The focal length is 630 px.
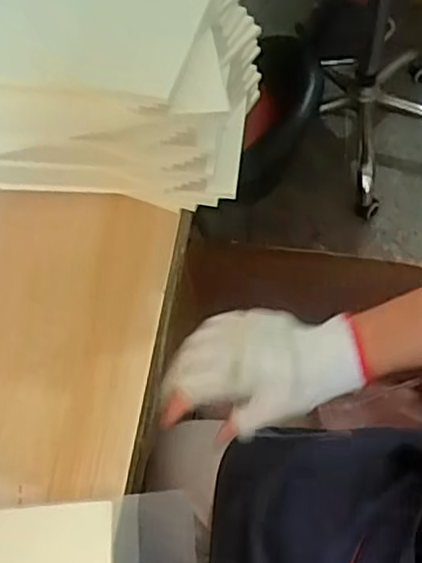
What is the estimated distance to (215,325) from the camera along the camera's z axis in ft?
1.607

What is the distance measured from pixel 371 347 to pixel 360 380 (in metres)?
0.027

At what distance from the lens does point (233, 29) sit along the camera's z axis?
588mm

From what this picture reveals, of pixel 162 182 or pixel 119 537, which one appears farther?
pixel 162 182

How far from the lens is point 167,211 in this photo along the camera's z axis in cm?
61.0

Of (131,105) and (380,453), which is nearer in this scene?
(131,105)

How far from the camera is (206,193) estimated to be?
0.589 m

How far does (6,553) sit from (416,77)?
5.816ft

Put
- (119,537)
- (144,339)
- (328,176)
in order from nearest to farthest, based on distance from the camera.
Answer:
(119,537) → (144,339) → (328,176)

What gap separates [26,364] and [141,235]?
6.31 inches

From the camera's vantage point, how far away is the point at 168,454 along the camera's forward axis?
0.566m

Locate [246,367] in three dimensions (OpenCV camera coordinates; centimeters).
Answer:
(2.7, 6.5, 46.6)

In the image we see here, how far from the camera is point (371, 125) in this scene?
177.9cm

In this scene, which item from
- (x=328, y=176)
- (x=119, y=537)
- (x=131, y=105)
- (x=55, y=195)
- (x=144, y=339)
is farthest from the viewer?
(x=328, y=176)

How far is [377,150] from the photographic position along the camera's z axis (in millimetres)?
1799

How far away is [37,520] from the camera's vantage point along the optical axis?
0.437 m

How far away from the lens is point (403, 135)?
1.824 metres

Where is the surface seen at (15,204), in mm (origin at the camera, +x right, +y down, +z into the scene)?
(-173, -66, 588)

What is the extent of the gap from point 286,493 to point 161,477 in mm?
119

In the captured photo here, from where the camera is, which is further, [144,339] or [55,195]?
[55,195]

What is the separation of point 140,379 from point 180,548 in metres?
0.144

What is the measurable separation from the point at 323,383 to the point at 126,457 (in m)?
0.160

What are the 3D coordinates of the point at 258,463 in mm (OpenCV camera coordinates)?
(43, 163, 546)
